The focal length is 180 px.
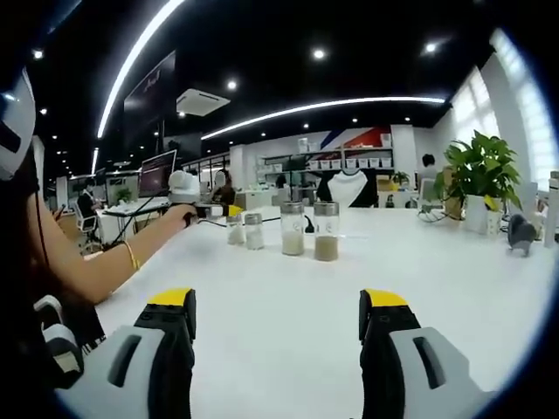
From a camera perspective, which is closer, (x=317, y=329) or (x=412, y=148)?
(x=317, y=329)

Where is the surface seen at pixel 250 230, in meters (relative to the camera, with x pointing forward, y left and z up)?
(0.468, 0.070, -0.052)

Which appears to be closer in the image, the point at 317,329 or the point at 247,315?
the point at 317,329

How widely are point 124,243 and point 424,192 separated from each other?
2.748 metres

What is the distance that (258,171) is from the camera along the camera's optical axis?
5689mm

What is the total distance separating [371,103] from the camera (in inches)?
143.12

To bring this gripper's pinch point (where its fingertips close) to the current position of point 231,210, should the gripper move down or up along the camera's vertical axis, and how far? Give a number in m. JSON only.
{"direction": "up", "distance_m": 0.052}

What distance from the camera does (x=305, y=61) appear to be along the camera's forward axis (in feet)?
7.447

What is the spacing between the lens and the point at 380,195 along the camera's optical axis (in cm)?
252.5

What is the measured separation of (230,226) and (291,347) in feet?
1.297

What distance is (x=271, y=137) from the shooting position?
5.561 metres

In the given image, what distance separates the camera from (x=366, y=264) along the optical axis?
13.17 inches

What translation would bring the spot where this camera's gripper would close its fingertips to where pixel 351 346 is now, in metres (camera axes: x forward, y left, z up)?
(0.017, -0.067, -0.090)

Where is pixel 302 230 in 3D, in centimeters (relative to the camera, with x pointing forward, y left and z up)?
(42.3, -5.8, -4.7)

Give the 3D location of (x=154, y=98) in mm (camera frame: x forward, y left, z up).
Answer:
(606, 582, 526)

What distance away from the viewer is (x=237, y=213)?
477 millimetres

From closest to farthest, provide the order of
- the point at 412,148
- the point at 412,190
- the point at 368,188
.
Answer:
the point at 368,188, the point at 412,190, the point at 412,148

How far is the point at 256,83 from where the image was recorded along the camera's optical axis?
2887mm

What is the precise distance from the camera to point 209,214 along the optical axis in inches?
16.72

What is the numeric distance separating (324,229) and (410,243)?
0.270m

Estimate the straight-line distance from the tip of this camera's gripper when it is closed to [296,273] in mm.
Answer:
218

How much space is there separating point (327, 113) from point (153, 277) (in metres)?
5.367

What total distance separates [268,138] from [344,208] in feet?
16.547

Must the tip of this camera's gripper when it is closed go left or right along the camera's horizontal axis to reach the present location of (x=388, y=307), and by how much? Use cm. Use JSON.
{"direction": "right", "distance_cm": 4.7}

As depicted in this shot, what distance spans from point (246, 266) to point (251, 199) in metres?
3.394

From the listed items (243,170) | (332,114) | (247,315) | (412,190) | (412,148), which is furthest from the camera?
(243,170)
